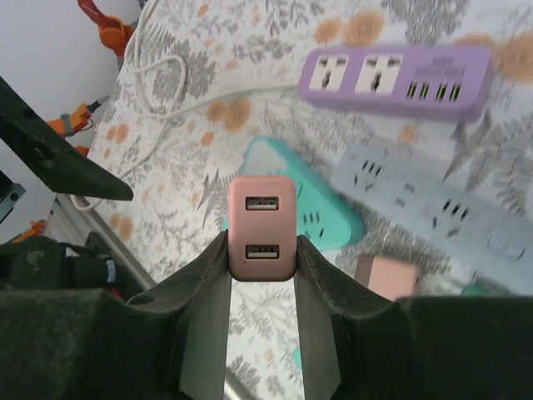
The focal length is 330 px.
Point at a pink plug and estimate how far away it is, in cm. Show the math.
Position in the image: (263, 204)
Edges: (262, 175), (262, 280)
Apparent span = 280 − 175 = 105 px
Real span ≈ 3.9 cm
Depth = focal length × real span / apparent span = 330 × 3.9 / 105 = 12.3 cm
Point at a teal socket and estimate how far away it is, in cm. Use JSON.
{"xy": [332, 221], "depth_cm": 27.2}
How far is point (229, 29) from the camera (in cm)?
45.7
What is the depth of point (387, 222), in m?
0.279
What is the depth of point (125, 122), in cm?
59.0
